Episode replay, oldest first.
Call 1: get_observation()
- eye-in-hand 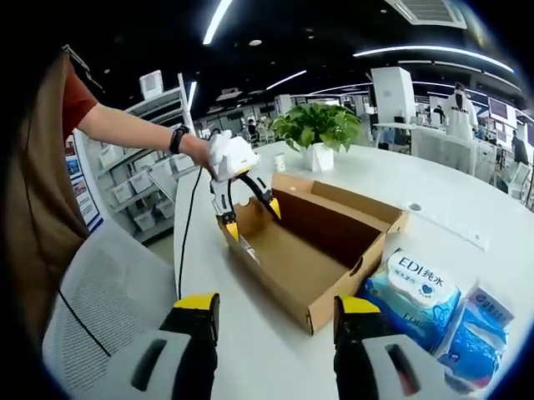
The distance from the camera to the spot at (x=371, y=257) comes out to 20.5 centimetres.
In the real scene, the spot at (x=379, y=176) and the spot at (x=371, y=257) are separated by 50.5 centimetres, point to point.
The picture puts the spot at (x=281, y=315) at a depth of 23.4 centimetres.
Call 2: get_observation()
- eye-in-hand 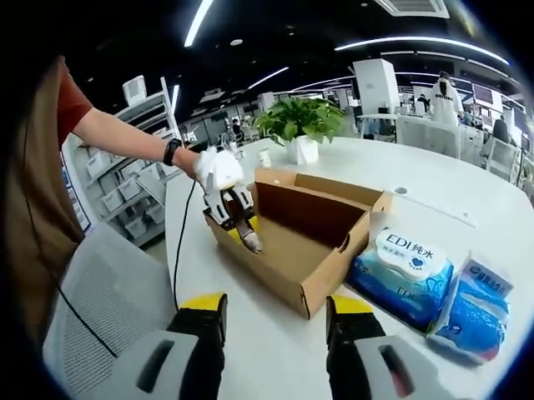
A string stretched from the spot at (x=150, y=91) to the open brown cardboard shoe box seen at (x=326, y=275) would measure 441.3 centimetres.
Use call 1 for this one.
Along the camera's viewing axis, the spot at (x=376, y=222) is 34.9 centimetres out.
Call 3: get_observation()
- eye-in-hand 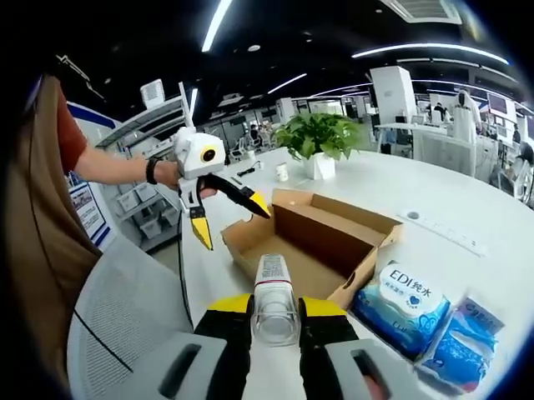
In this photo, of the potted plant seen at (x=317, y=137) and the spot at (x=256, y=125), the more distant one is the spot at (x=256, y=125).
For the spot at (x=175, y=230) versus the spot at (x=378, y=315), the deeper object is the spot at (x=175, y=230).
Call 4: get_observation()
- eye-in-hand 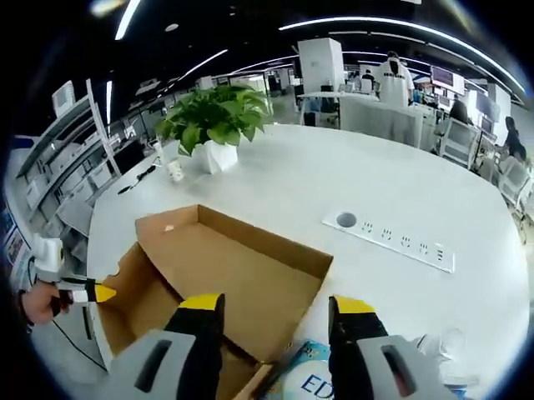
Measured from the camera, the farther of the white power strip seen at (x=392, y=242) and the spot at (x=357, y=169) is the spot at (x=357, y=169).
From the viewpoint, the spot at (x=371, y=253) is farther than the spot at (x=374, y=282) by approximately 3.9 centimetres.
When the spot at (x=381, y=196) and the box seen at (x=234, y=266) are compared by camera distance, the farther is the spot at (x=381, y=196).
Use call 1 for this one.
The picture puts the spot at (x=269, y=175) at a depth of 81.7 centimetres.
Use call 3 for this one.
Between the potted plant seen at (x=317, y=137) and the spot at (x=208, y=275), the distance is 61.2 centimetres.
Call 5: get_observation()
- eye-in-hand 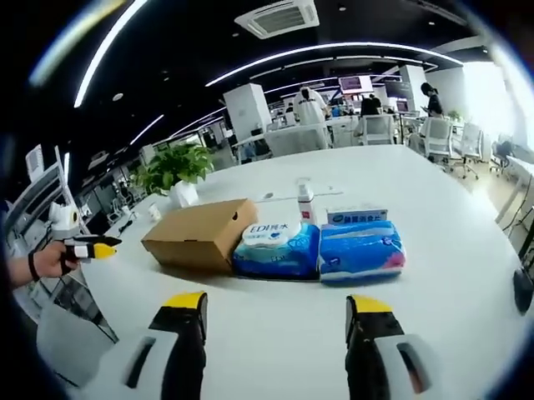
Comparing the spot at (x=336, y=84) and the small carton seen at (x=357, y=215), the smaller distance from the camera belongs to the small carton seen at (x=357, y=215).
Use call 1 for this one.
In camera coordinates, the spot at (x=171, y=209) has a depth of 221.6 centimetres.
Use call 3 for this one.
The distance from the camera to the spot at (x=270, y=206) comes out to 45.3 centimetres.
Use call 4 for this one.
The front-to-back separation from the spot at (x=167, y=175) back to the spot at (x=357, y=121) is 175.9 centimetres.
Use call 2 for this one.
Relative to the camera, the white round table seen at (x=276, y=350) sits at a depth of 17.7 centimetres.
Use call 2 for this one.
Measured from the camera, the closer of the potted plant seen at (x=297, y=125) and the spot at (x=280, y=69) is the potted plant seen at (x=297, y=125).
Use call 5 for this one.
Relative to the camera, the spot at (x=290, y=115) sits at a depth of 480.5 centimetres.
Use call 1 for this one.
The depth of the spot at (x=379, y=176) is 57.9 centimetres.
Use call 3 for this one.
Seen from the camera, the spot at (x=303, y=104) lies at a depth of 549.8 centimetres.
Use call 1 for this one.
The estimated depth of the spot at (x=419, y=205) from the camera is 37.8 centimetres.
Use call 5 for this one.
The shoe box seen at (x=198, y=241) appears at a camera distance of 29.4 centimetres.
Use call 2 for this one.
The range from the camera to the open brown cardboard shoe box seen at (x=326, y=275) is 18.6 centimetres.
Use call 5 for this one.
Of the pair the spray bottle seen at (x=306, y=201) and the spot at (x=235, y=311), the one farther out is the spray bottle seen at (x=306, y=201).
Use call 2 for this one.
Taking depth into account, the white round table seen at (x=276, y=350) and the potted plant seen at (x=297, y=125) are 70.1 centimetres apart.
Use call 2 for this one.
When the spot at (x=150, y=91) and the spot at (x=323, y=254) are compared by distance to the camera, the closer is the spot at (x=323, y=254).
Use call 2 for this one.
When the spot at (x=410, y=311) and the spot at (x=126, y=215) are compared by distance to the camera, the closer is the spot at (x=410, y=311).
